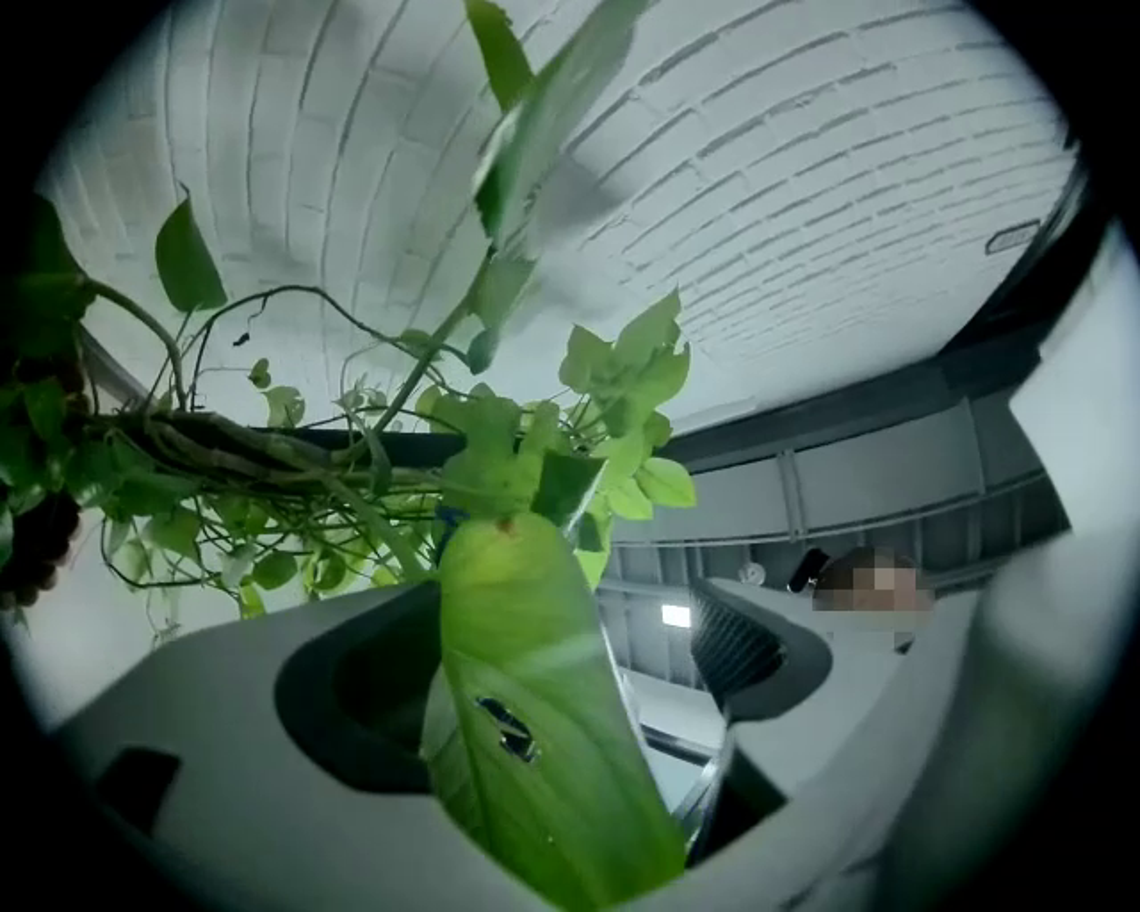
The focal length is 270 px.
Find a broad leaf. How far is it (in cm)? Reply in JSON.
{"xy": [663, 480], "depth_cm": 65.8}
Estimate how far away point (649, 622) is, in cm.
277.2
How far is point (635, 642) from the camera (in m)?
2.877
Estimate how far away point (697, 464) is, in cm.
243.9
